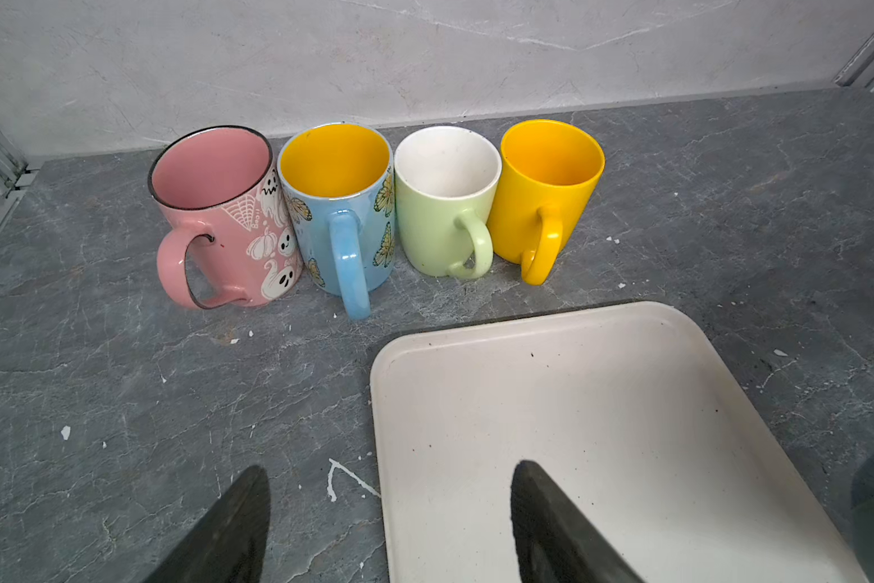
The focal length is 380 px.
Q1. In the frame, are the gripper jaws left or right of the beige plastic tray at (606, 394)?
a) right
b) left
A1. b)

Q2. If the robot picked up the pale green mug at (449, 164), which horizontal direction would it need to carry it to reach the beige plastic tray at (606, 394)?
a) right
b) left
A2. a)

Q3. Relative to where the beige plastic tray at (606, 394) is in the frame, is the yellow mug at (554, 157) up or down?
a) up
b) down
A3. a)

Q4. In the camera image, is the pale green mug at (449, 164) up or down from the beige plastic tray at (606, 394)?
a) down
b) up
A4. b)

Q5. The yellow mug at (554, 157) must be brought in line with the gripper. Does it move left or right in the image?
a) left
b) right
A5. a)

